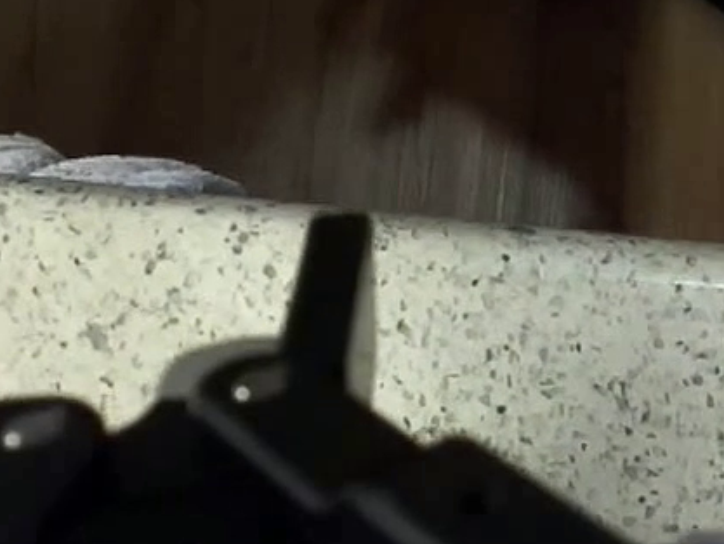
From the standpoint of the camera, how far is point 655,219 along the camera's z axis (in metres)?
1.175

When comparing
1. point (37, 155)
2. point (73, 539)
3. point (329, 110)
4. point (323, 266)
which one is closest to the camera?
point (73, 539)

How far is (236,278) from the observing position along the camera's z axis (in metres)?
0.408

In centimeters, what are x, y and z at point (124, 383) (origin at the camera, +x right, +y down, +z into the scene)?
(-7.3, 3.3, 40.9)

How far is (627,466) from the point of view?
0.399 meters

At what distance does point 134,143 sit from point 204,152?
6.5cm

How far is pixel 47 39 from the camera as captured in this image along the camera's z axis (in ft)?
4.016

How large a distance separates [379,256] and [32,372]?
0.112 m

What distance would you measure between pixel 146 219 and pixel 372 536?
0.326m

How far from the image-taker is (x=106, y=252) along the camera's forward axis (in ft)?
1.348

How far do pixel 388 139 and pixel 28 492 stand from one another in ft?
3.626

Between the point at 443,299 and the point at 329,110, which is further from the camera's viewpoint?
the point at 329,110

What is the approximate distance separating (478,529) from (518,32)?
1.143m

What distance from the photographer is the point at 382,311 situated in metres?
0.406

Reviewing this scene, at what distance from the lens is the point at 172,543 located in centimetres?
12.0

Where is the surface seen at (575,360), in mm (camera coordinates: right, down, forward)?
(68, 28, 402)

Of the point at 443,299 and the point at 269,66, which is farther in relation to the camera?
the point at 269,66

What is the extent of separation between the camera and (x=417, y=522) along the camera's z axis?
0.093m

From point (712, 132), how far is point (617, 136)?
9.2 centimetres

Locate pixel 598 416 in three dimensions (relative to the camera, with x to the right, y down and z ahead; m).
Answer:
(0.074, 0.045, 0.401)

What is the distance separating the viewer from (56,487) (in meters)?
0.105

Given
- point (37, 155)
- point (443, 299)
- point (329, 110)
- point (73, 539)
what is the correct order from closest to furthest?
point (73, 539)
point (443, 299)
point (37, 155)
point (329, 110)
